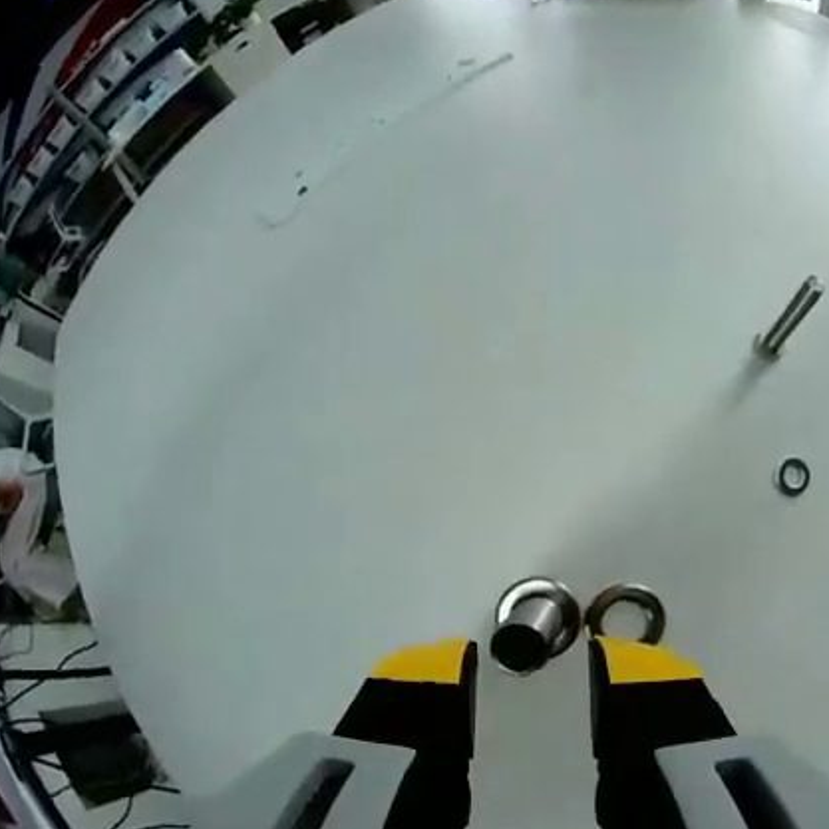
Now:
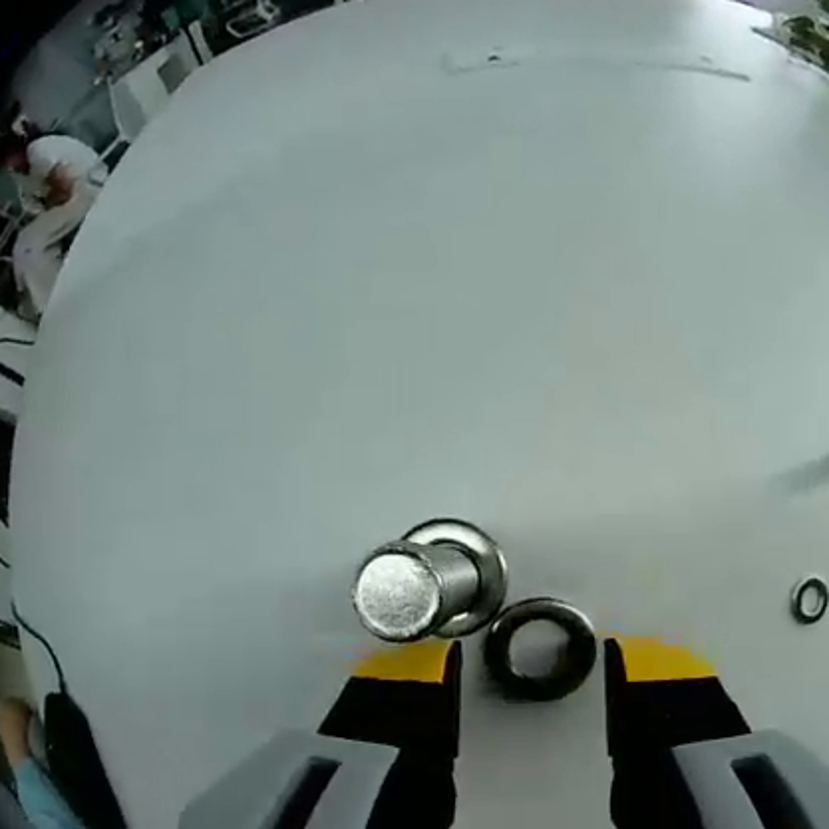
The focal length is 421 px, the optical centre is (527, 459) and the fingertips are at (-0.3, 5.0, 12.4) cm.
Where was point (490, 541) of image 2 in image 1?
[547, 580]
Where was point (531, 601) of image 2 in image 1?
[601, 596]
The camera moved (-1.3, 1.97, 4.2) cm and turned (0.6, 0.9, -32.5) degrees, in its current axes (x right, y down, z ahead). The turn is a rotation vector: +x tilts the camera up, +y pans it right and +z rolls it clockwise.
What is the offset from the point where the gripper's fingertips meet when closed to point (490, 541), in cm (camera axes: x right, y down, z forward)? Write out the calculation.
Match in image 1: (547, 580)
Lens distortion: too large to triangulate
Depth by eye ≈ 13.6 cm
Right of the camera = (x − centre x) × depth ÷ focal length = (490 − 527) × 13.6 ÷ 421 = -1.2 cm
Down from the camera = (y − centre y) × depth ÷ focal length = (541 − 459) × 13.6 ÷ 421 = 2.6 cm
Offset = (right, down, depth) − fingertips = (-1.2, 2.6, 13.6) − (-0.3, 5.0, 12.4) = (-0.9, -2.4, 1.2) cm
Would the fingertips close on that exact spot? no
